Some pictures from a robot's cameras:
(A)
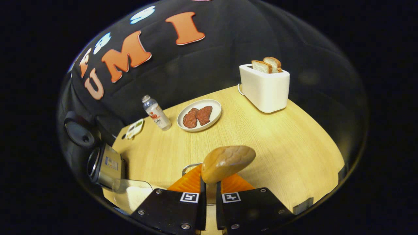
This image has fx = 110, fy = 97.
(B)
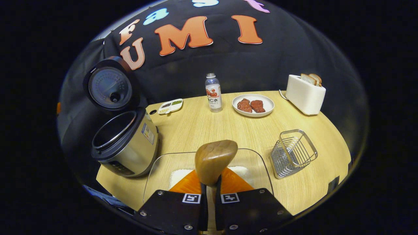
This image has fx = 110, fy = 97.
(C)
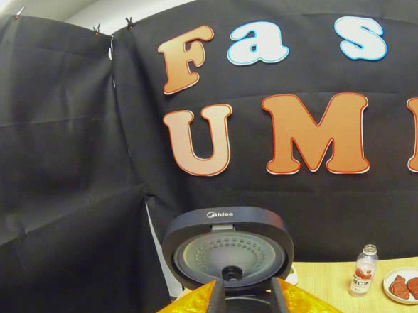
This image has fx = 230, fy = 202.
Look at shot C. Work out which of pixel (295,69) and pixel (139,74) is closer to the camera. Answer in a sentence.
Pixel (295,69) is closest.
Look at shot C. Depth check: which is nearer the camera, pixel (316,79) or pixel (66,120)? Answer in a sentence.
That would be pixel (316,79).
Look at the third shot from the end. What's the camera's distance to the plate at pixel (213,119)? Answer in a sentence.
It's roughly 37.4 centimetres from the lens.
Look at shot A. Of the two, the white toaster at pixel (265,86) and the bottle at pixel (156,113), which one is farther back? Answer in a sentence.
That would be the bottle.
